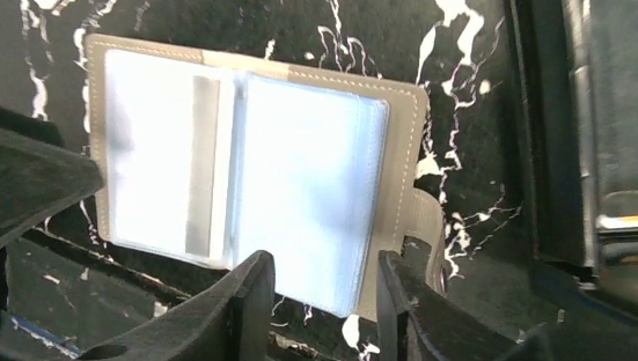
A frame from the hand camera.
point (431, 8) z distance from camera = 0.189m.
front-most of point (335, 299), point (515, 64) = Point (515, 64).
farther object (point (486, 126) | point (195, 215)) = Point (195, 215).
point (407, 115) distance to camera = 0.191m.
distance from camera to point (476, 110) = 0.192m.
